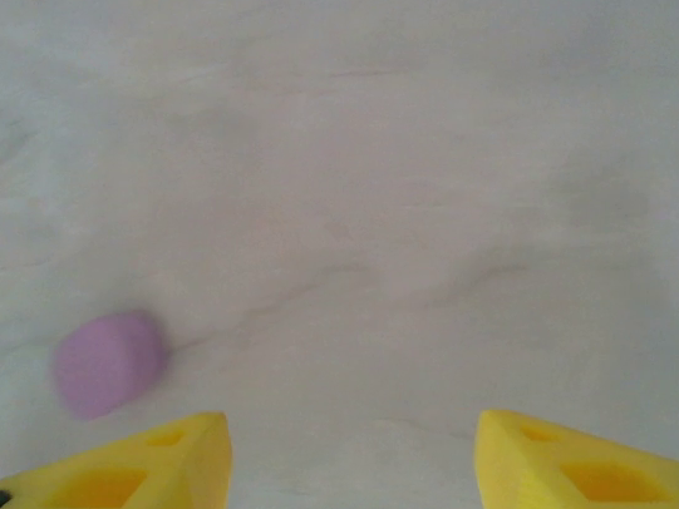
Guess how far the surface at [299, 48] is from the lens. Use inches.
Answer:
7.3 in.
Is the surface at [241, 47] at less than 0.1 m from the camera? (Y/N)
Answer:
N.
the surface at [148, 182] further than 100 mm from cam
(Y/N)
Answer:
Y.
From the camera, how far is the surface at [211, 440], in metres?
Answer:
0.083 m.
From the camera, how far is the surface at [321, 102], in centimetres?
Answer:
18.3 cm.
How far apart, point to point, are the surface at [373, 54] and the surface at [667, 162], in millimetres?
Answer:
99 mm.
